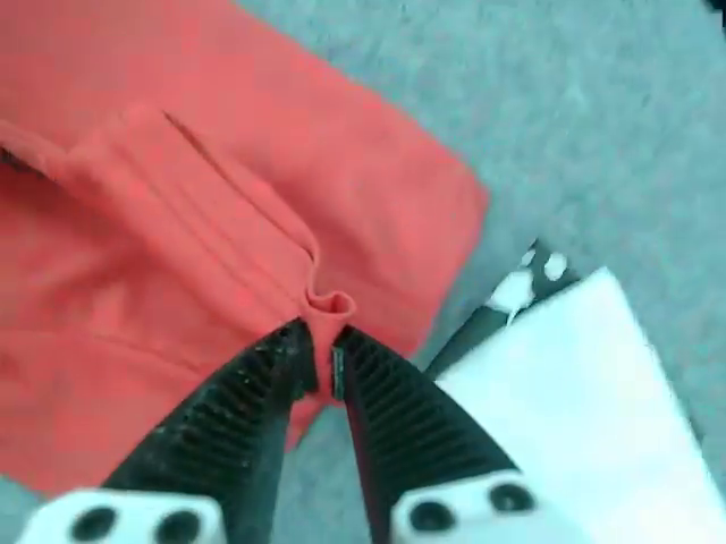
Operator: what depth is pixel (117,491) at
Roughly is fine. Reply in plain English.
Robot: Roughly 8 centimeters from the viewpoint.
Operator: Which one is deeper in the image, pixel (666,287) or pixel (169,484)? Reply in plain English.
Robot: Looks like pixel (666,287).
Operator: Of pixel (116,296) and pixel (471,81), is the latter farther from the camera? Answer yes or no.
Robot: Yes
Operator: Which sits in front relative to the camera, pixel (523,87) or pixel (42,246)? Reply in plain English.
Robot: Looks like pixel (42,246).
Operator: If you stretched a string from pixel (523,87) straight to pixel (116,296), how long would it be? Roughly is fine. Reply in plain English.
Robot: About 22 centimeters, straight-line.
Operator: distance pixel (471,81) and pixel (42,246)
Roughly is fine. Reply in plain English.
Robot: It's about 21 centimeters.
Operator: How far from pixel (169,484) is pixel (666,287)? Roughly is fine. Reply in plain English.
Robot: Estimated: 31 centimeters.
